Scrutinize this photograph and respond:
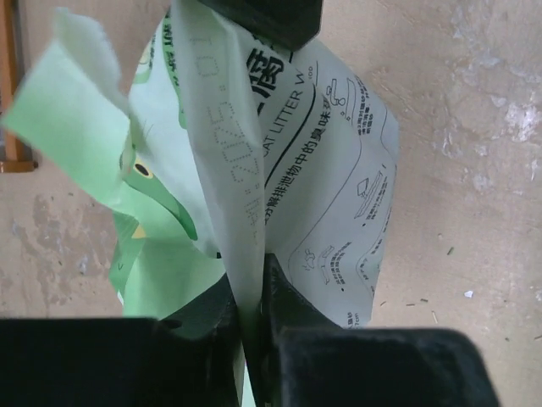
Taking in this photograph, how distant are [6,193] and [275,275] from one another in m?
0.398

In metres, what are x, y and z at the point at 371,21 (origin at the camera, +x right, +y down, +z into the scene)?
(0.067, -0.128, 0.227)

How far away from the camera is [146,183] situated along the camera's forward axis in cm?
16.3

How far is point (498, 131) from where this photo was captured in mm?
216

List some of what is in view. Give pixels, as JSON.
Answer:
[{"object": "pale green printed bag", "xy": [326, 170]}]

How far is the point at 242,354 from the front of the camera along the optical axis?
3.82 inches

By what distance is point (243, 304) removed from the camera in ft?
0.320

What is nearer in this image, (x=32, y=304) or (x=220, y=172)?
(x=220, y=172)

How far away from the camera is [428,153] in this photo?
0.758 ft

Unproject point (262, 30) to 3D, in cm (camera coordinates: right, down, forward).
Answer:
(-0.3, -4.5, 8.4)

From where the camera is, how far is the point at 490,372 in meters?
0.245

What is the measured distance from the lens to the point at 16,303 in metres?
0.398

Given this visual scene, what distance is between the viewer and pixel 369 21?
0.227 m

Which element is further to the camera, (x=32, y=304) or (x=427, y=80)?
(x=32, y=304)

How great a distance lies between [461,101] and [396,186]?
70 mm

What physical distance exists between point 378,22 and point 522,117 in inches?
4.47

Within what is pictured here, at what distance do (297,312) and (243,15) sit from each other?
0.073 m

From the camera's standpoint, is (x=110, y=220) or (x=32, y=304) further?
(x=32, y=304)
